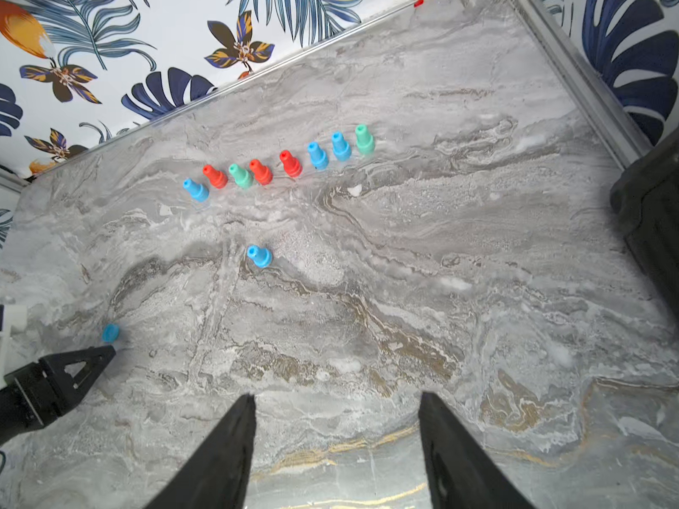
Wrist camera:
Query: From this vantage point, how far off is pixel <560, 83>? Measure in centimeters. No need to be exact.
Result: I'd say 37 cm.
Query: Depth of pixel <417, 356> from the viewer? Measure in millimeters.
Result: It's 317 mm away.
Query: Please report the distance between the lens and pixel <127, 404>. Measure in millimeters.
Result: That's 409 mm.
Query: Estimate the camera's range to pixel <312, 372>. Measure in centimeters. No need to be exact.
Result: I'd say 35 cm.
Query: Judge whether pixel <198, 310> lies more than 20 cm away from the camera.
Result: yes
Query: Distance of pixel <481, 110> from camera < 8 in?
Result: no
